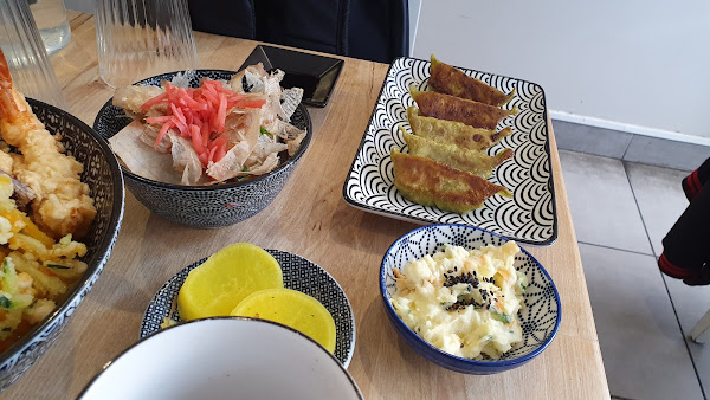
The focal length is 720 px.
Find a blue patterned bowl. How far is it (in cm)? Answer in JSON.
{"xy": [205, 195], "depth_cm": 40.7}
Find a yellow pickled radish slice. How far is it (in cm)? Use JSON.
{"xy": [227, 281], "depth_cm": 38.8}
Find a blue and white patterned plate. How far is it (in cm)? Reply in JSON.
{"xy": [511, 173], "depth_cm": 56.1}
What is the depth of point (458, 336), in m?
0.39
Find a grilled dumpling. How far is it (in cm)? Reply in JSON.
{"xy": [440, 184], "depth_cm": 50.6}
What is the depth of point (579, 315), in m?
0.43
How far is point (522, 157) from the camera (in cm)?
57.6
